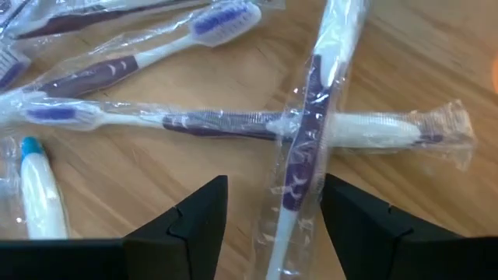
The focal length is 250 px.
The horizontal and vertical correction to target the purple-and-white toothbrush @ 299,175 is 0.7 centimeters right and 0.8 centimeters up.
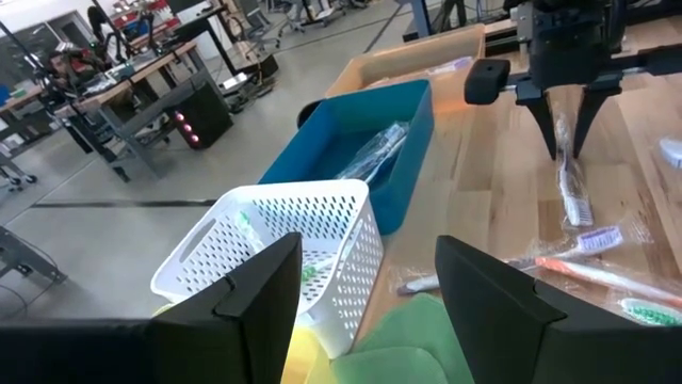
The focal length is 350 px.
The horizontal and vertical correction to target the folded green cloth @ 415,341 is 4.7 centimeters right and 14.7 centimeters down.
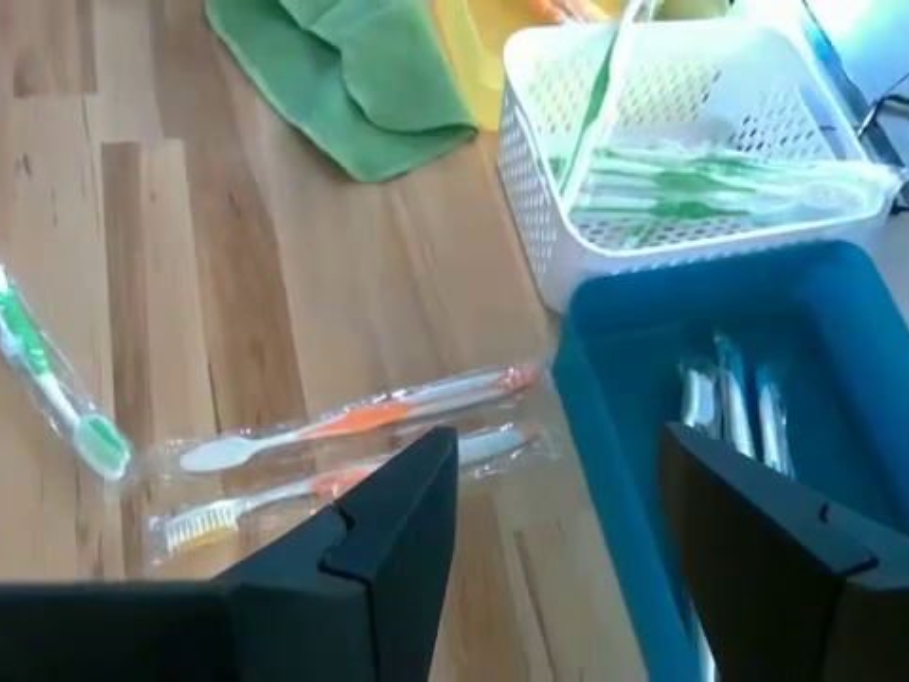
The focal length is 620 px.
The horizontal and vertical correction to target the white basket @ 724,186 is 10.7 centimeters right and 1.6 centimeters up.
